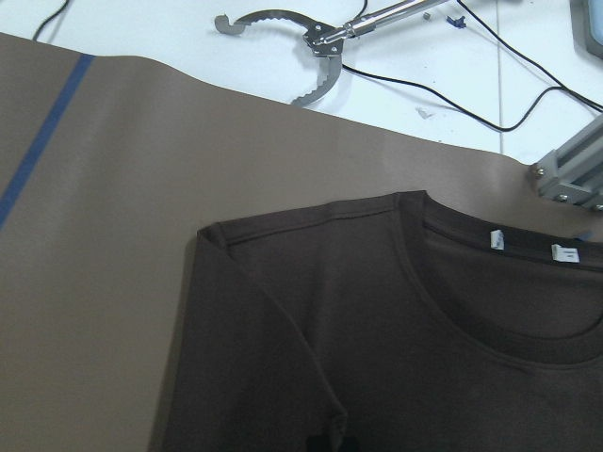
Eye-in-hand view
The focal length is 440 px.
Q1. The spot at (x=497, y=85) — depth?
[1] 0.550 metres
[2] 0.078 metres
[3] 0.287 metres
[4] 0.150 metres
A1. 1

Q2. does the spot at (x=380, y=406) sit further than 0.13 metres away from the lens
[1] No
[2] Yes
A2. 2

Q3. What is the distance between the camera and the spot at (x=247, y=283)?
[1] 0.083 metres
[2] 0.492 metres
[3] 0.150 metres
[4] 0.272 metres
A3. 4

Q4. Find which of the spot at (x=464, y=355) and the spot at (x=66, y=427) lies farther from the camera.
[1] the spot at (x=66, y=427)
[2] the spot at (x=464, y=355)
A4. 2

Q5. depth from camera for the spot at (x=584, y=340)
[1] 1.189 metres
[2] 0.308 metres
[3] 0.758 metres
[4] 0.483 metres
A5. 2

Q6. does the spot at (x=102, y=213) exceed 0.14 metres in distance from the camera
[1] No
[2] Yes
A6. 2

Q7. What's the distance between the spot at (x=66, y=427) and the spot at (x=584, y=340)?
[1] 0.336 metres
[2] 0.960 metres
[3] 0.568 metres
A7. 1

